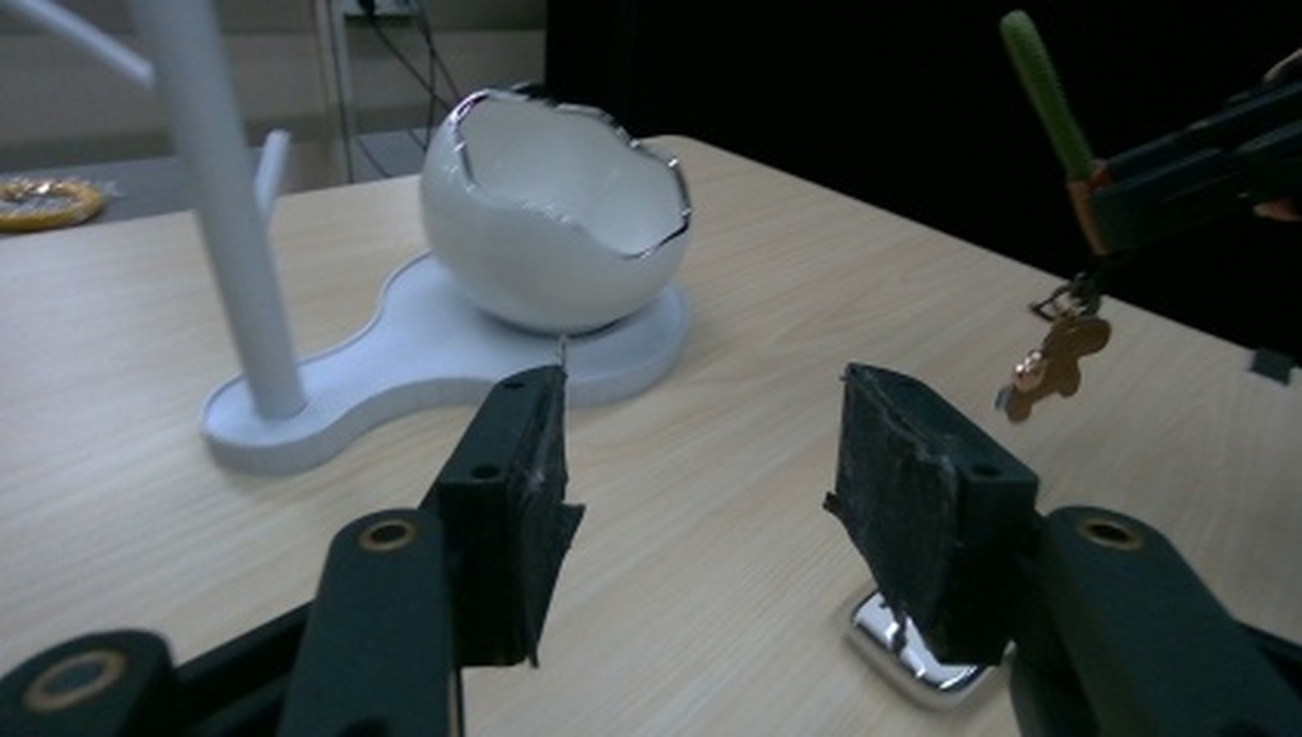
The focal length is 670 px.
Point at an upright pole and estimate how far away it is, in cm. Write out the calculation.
Position in the image: (213, 213)
Edges: (197, 212), (255, 194)
Size in pixels = √((255 − 197)² + (212 − 194)²) = 61 px
Real size ≈ 1.9 cm
Depth = focal length × real size ÷ size in pixels = 670 × 1.9 ÷ 61 = 20.9 cm
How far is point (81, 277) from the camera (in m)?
0.362
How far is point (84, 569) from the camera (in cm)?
21.5
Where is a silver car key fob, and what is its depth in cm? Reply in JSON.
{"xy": [907, 655], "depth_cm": 20.7}
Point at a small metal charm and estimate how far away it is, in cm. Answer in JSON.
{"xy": [1057, 357], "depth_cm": 25.6}
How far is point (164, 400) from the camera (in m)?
0.287
